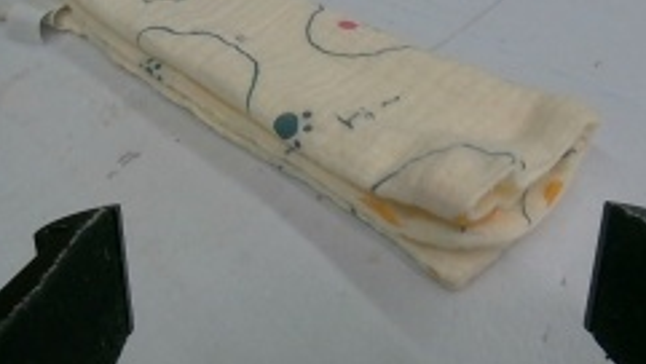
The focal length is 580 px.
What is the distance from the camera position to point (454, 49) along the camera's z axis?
9.68 inches

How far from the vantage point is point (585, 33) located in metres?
0.24

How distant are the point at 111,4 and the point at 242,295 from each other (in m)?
0.16

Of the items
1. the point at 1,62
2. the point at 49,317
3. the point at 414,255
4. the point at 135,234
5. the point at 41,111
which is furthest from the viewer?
the point at 1,62

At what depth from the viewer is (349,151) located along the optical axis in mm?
182

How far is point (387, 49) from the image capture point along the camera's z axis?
22.0cm

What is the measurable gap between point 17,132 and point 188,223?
107mm

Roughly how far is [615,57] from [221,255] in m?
0.17

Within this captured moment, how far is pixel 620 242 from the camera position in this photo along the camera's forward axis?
93mm

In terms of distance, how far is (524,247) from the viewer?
0.590 ft

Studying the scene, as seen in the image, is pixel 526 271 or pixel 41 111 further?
pixel 41 111

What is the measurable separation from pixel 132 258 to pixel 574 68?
0.587 ft

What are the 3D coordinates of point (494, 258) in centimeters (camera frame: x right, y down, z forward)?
(5.2, 2.3, 17.8)

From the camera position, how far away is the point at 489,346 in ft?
0.53

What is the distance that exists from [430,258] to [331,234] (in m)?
0.04

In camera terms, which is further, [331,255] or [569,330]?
[331,255]

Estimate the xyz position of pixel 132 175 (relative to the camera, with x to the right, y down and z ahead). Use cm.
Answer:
(-7.4, -0.2, 22.4)

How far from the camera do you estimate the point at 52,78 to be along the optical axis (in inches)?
10.87

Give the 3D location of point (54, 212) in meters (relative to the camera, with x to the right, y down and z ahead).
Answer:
(-0.102, 0.012, 0.217)

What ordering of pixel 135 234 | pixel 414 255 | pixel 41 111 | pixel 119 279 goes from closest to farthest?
1. pixel 119 279
2. pixel 414 255
3. pixel 135 234
4. pixel 41 111

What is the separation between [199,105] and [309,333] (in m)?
0.11

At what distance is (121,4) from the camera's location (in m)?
0.26
